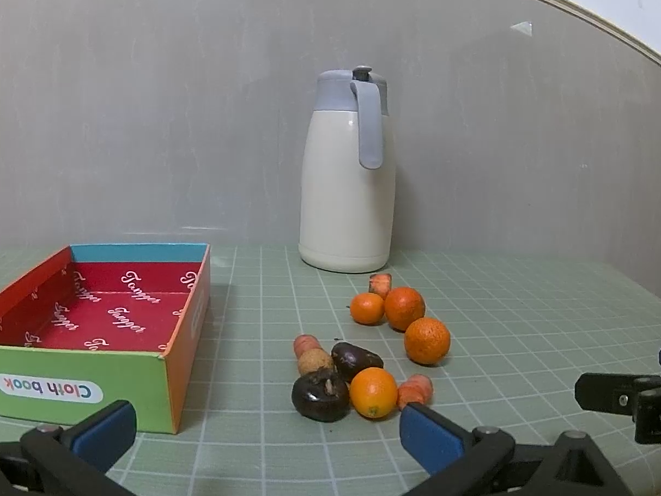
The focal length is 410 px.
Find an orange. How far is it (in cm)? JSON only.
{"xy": [372, 387], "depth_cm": 24.9}
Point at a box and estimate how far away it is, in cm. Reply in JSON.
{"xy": [103, 324], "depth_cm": 36.7}
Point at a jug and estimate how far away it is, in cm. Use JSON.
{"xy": [348, 169], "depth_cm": 46.7}
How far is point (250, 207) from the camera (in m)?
0.646
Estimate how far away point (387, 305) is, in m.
0.368
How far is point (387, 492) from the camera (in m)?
0.193
